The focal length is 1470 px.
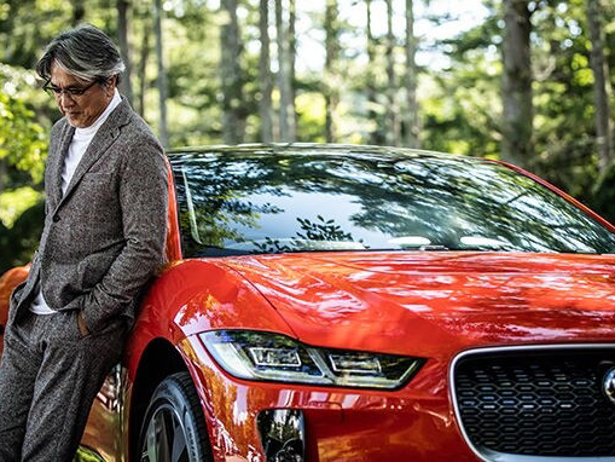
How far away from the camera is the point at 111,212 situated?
15.7 ft

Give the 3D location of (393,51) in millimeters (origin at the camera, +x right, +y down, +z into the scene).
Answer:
(2498, -5224, 42875)

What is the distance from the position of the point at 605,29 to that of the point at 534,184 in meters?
26.7

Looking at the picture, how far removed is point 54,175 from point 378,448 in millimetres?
1842

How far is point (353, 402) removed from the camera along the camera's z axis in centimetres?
373

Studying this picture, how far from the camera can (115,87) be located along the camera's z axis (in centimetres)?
489

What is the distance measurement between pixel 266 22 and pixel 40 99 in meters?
7.19

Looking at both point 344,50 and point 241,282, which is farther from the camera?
point 344,50

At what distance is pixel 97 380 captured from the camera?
4.80 metres

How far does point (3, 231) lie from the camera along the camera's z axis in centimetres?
2511

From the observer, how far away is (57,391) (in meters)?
4.75

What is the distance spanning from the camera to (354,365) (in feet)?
12.5

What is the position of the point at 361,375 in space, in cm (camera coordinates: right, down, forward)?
(14, 37, 378)

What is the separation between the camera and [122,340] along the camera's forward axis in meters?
4.77

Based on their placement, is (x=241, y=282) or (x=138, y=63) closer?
(x=241, y=282)

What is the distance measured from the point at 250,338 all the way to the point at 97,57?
4.13 ft

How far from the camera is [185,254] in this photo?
4848 millimetres

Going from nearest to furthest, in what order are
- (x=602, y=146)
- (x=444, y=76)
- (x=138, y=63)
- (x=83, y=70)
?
(x=83, y=70) < (x=602, y=146) < (x=444, y=76) < (x=138, y=63)

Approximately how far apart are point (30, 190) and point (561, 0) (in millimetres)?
21520

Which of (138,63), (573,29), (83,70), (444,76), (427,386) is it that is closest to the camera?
(427,386)

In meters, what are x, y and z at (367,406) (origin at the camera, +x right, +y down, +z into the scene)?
(0.15, 0.44, 3.72)

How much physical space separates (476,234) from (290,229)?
68cm
